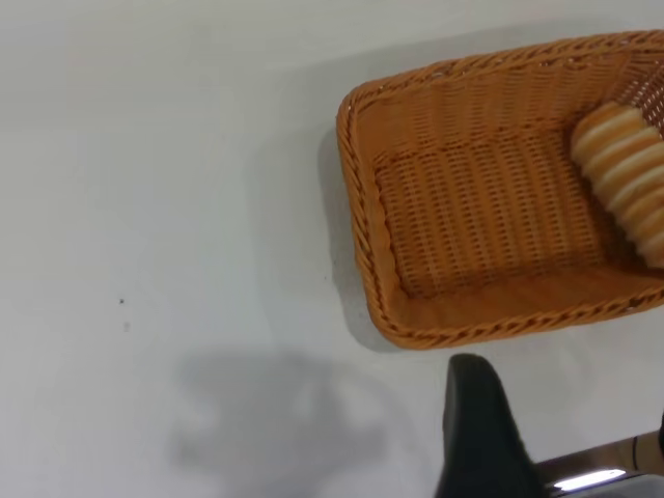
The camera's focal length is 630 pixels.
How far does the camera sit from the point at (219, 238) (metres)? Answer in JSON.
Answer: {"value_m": 0.532}
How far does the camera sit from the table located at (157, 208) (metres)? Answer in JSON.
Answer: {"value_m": 0.532}
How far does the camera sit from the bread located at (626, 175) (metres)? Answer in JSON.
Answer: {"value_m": 0.495}
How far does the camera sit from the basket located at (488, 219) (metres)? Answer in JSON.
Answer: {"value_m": 0.536}
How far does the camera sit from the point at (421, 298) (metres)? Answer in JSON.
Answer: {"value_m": 0.522}
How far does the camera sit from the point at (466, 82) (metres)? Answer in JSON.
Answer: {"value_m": 0.486}
